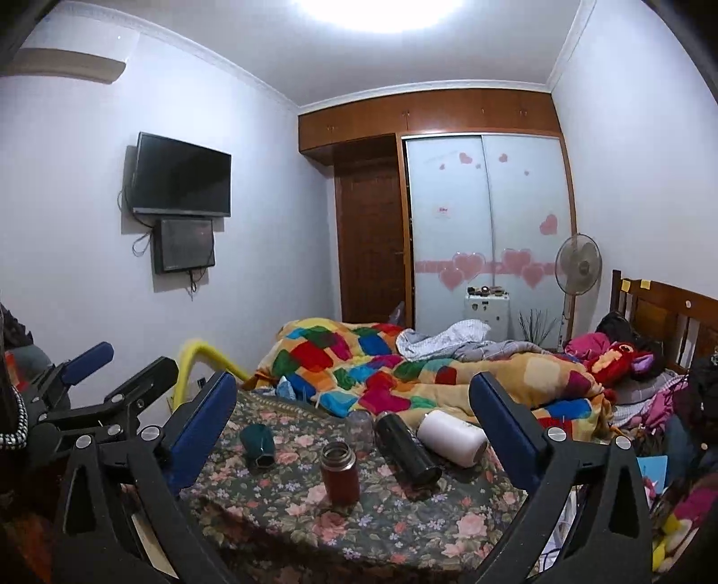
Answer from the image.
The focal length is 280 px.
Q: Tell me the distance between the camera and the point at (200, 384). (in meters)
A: 1.5
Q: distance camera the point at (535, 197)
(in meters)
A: 1.9
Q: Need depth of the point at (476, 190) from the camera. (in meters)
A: 2.1
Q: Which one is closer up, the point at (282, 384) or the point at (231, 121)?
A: point at (282, 384)
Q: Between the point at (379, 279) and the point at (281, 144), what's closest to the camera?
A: point at (281, 144)
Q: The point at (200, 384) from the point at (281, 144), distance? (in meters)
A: 2.1
